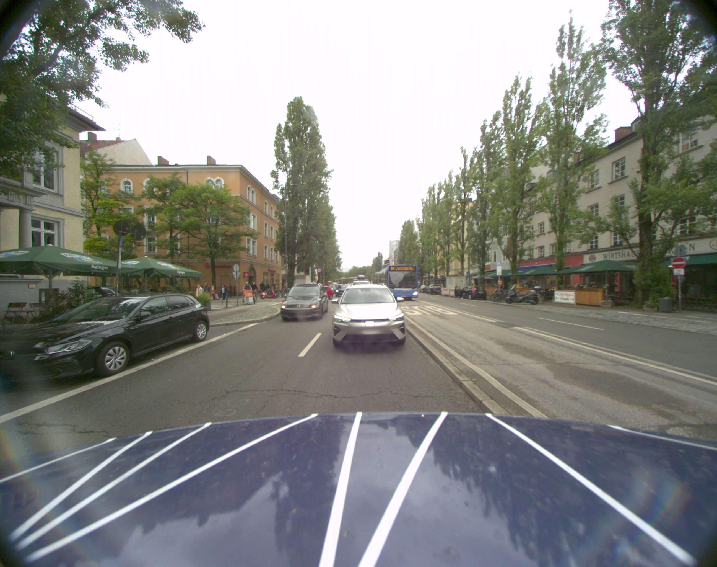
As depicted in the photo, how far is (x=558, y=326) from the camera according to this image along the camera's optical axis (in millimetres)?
9551

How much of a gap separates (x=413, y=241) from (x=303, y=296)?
2756 inches

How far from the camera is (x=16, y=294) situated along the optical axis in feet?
34.4

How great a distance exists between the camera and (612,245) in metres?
22.7

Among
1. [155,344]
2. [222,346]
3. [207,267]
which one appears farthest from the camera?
[207,267]

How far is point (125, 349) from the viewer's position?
4.81 m

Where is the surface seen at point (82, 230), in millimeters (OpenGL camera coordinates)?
(-15933, 3202, -14479)

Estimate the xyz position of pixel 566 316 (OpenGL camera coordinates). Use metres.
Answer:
(10.50, -1.54, -12.80)

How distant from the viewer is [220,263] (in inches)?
1293

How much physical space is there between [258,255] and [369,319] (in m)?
36.5

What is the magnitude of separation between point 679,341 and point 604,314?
6.79 meters

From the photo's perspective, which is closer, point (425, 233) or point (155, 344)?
point (155, 344)

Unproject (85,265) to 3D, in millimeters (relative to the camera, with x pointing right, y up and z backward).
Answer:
(-9555, 737, -8755)

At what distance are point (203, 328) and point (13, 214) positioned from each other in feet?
42.6

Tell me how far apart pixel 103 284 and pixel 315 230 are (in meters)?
26.6

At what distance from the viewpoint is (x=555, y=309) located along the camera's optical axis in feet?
50.9

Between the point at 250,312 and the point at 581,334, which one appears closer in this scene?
the point at 581,334

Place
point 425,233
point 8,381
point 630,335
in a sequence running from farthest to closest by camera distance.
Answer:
1. point 425,233
2. point 630,335
3. point 8,381

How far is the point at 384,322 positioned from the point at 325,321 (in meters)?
6.18

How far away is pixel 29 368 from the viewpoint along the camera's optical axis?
3.78m

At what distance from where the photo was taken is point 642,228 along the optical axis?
47.8 feet

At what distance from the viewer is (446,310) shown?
13953 mm

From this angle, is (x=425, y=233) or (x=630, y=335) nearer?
(x=630, y=335)
